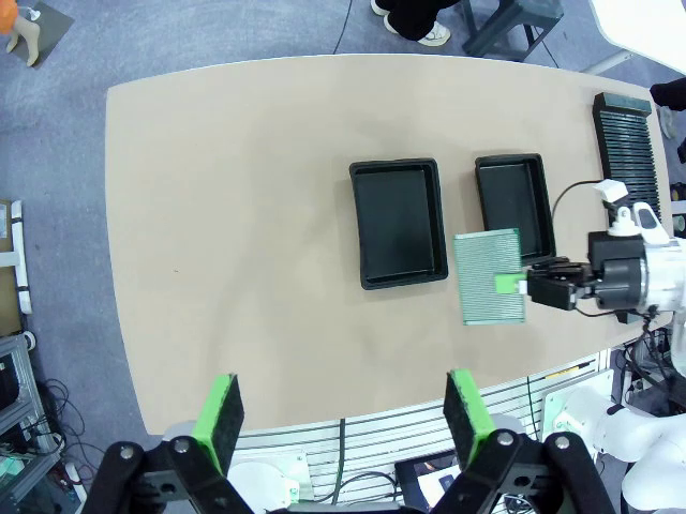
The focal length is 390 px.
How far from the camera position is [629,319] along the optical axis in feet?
2.092

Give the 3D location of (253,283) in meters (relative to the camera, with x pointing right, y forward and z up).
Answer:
(-0.137, 0.576, -0.033)

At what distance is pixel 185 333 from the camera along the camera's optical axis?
566mm

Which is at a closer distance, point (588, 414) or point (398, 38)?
point (588, 414)

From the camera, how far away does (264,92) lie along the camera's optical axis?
561 mm

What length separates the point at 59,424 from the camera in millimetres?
1357

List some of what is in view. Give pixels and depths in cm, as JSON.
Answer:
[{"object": "BCB", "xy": [487, 276], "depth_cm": 45.0}]

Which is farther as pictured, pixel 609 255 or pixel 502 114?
pixel 502 114

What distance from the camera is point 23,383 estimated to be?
1.152 meters

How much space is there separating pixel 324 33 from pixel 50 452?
217.9cm

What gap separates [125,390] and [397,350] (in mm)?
1350

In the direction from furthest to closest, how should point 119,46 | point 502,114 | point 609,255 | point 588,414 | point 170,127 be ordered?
point 119,46 → point 588,414 → point 502,114 → point 170,127 → point 609,255

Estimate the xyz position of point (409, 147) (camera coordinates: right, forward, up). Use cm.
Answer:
(10.7, 59.9, 18.5)

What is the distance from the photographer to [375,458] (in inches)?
30.20

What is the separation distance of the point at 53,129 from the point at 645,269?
6.317 feet

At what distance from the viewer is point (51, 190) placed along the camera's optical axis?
1288mm

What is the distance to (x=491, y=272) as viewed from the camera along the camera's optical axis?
446mm

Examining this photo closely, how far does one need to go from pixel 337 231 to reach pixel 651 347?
1.918m
